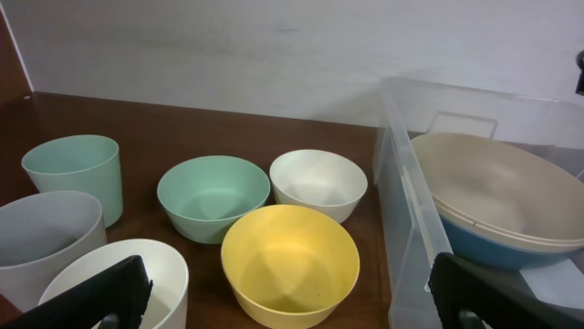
> How far are the gripper fingertips from the blue bowl located at <485, 251> (cm)?
27.1
> By how much, and which way, is the yellow bowl located at <288, 249> off to the side of the gripper (cm)? Use signs: + is right.
-0.4
> How far must the fingertips go to be at the white cup located at <51, 222> (cm)?
24.3
> How far should I advance the hand so its fingertips are level with the yellow bowl located at <288, 249> (cm)?
16.7
> Distance between end-effector fingertips and the mint cup located at <71, 164> (cm)?
32.1
